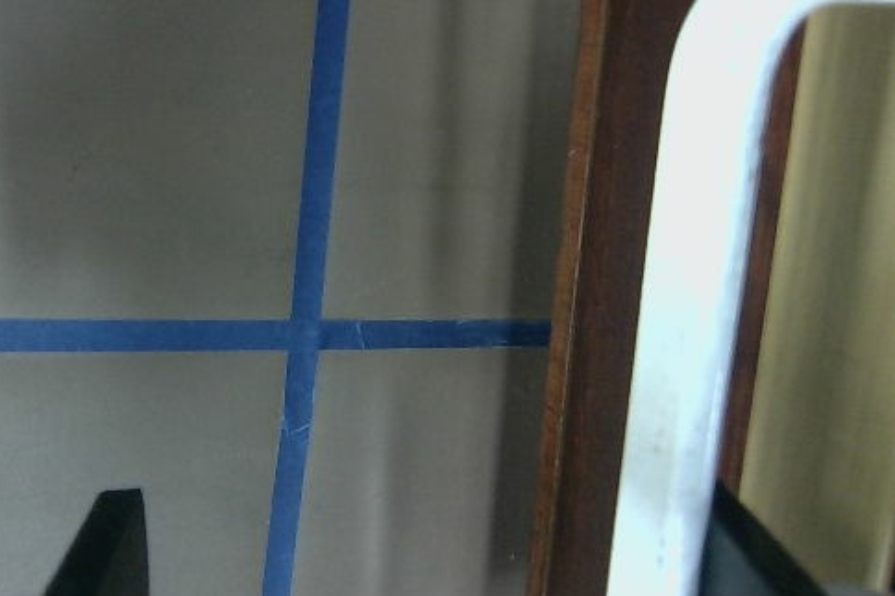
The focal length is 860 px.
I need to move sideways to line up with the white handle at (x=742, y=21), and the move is 55 millimetres to the right.
